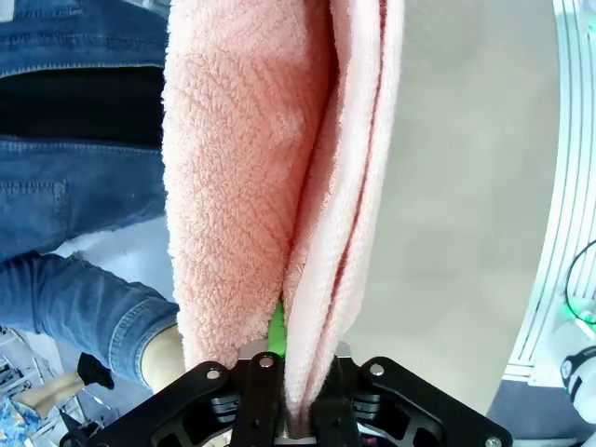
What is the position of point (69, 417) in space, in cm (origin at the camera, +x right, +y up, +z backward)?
(-216.7, -179.8, -233.3)

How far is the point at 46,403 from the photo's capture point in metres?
1.770

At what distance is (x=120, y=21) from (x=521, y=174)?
65.3cm

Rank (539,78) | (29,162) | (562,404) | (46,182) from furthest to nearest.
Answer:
(562,404)
(539,78)
(46,182)
(29,162)

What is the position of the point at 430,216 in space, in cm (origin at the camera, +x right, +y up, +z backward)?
(22.0, 2.1, -52.6)

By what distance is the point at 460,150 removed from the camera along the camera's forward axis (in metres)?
0.488

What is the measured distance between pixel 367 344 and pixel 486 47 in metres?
0.573

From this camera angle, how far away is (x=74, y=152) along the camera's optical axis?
35.0 centimetres

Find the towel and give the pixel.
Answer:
[280,196]

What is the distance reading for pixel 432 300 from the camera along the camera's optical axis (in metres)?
0.552

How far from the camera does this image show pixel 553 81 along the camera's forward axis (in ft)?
1.315

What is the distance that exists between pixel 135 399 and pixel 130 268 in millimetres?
1265

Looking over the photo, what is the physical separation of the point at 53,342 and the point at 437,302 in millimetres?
3794

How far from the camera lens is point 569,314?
568 mm

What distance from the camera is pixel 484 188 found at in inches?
19.12

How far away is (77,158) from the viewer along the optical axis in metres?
0.358

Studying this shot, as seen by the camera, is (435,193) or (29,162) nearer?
(29,162)

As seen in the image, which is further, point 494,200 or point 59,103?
point 494,200
